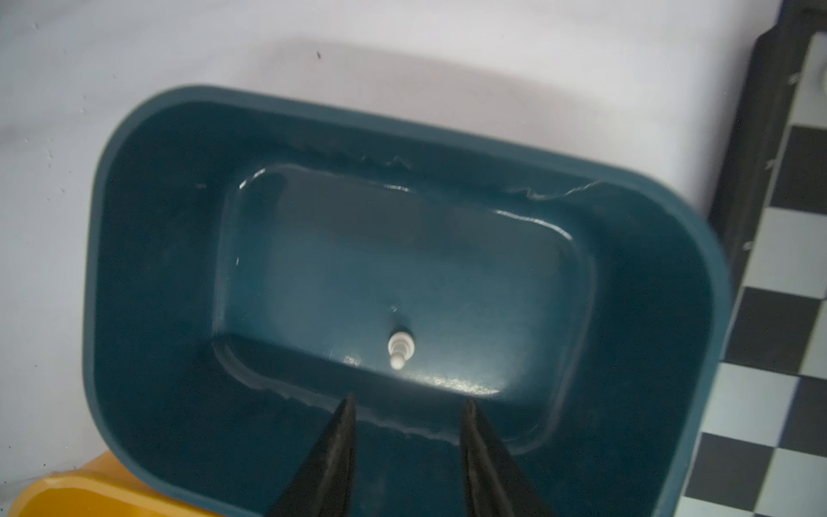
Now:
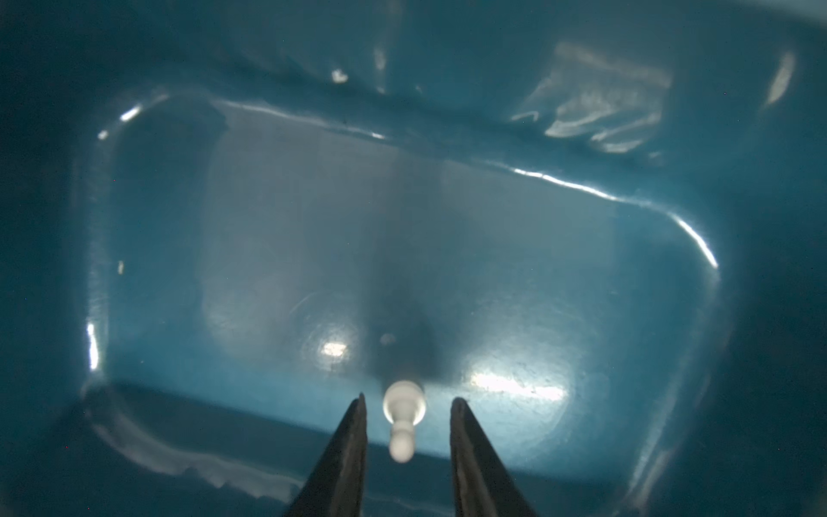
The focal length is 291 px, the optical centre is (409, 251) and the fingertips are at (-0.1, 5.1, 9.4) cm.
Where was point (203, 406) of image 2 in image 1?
[278, 348]
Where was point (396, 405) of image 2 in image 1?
[396, 343]
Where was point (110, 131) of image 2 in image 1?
[246, 183]
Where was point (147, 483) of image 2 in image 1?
[244, 393]
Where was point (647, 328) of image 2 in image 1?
[551, 298]
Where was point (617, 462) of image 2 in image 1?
[540, 391]
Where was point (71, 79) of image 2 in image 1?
[237, 159]
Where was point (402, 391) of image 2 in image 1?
[400, 336]
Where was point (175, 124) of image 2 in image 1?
[281, 180]
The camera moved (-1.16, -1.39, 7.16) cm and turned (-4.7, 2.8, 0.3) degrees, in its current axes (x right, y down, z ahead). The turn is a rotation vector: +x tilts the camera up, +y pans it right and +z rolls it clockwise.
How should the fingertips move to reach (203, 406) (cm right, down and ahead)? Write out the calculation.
Match in image 1: (278, 348)
Lens distortion: small
Corrected for the turn = (278, 348) rotated by (4.7, -2.8, -0.3) degrees = (264, 325)
Disparity in y = 325 - 406 = -81 px
Pixels from centre = 325 - 251 = 74 px
Depth = (focal length * move down - pixels from centre * move ahead) / disparity = (291 * (-1.39) - 74 * 7.16) / (-81) = (-404.49 - 529.84) / (-81) = -934.33 / (-81) = 11.5 cm
Right of the camera ~ -8.2 cm
Down from the camera ~ 5.7 cm
From the fingertips = (right, down, depth) - fingertips = (-8.2, 5.7, 11.5) - (-0.1, 5.1, 9.4) = (-8.1, 0.6, 2.1) cm
Between the fingers? no
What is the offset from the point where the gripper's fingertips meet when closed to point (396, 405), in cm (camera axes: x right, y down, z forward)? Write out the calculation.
Match in image 1: (396, 343)
Lens distortion: small
Corrected for the turn = (396, 343) rotated by (4.7, -2.8, -0.3) degrees = (383, 318)
Disparity in y = 318 - 405 = -87 px
Pixels from centre = 318 - 251 = 67 px
Depth = (focal length * move down - pixels from centre * move ahead) / disparity = (291 * (-1.39) - 67 * 7.16) / (-87) = (-404.49 - 479.72) / (-87) = -884.21 / (-87) = 10.2 cm
Right of the camera ~ -0.5 cm
Down from the camera ~ 5.1 cm
From the fingertips = (right, down, depth) - fingertips = (-0.5, 5.1, 10.2) - (-0.1, 5.1, 9.4) = (-0.4, 0.0, 0.8) cm
Between the fingers? maybe
